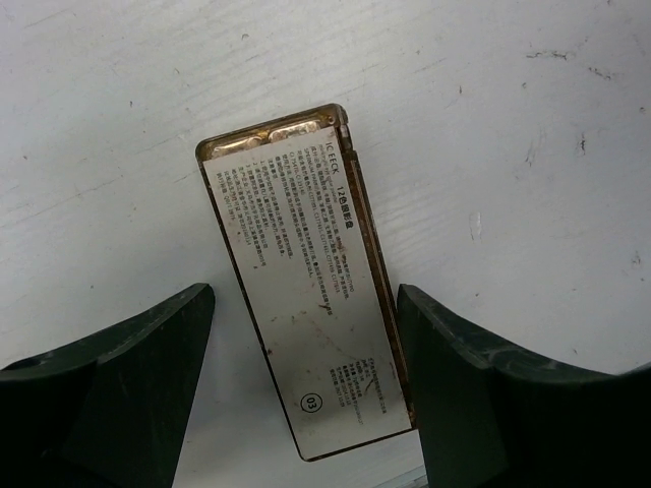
Depth-wise, how much farther is the spot at column 295, row 464 than the spot at column 480, row 441? Tell me briefly.
Answer:
9.9 cm farther.
Estimate depth: the spot at column 79, row 264. Tell me briefly.
Answer:
Somewhere near 14.6 cm.
What's the camera depth reading for the spot at column 403, row 90? Tell me briefly.
Answer:
Estimated at 14.4 cm.
